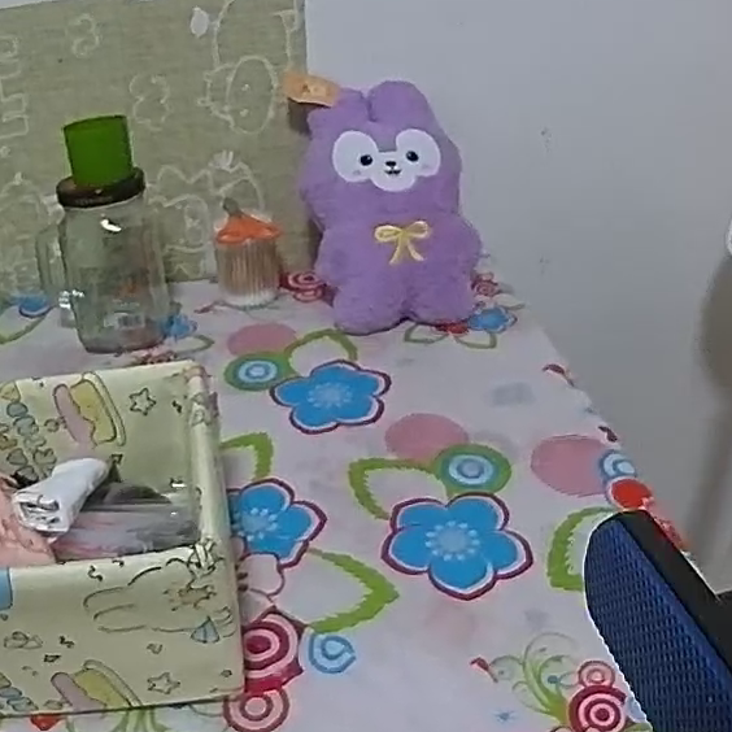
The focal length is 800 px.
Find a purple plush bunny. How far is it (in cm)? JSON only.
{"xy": [378, 181], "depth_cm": 63.8}
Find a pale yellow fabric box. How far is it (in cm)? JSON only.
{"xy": [147, 626], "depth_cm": 29.7}
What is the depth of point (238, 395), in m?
0.573
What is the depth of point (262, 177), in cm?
74.8
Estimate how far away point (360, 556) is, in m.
0.407
